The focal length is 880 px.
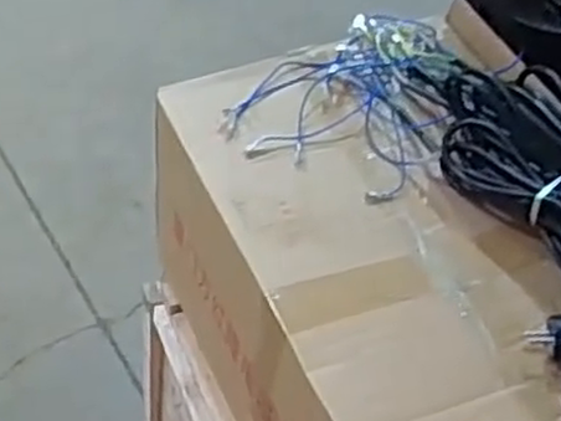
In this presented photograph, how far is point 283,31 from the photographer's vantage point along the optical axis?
2.457 meters

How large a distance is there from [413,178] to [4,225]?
4.346 feet

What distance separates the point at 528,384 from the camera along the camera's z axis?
743mm

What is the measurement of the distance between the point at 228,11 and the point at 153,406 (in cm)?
152.4

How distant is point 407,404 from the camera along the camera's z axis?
69.3 centimetres

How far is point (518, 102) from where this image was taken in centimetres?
85.0

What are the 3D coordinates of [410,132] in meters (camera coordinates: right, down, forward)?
(0.127, -0.077, 0.927)

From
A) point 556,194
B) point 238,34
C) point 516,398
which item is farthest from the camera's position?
point 238,34

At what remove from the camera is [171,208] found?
975mm

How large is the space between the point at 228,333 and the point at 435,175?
25.5 centimetres

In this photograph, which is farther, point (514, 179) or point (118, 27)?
point (118, 27)

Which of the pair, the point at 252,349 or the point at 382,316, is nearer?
the point at 382,316

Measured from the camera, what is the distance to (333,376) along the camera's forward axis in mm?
708

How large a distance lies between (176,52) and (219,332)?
5.227 ft

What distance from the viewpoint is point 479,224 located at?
88.7cm

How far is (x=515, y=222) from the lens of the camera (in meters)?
0.868

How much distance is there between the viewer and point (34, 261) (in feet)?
6.283

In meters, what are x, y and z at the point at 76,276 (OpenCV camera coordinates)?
(-0.446, 0.142, 1.889)

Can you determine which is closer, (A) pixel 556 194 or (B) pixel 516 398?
(B) pixel 516 398

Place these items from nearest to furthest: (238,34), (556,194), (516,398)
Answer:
1. (516,398)
2. (556,194)
3. (238,34)

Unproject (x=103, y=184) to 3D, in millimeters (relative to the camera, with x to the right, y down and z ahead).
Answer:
(-419, -62, 2070)

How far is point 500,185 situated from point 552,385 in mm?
201

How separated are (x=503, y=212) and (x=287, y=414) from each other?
0.280 metres
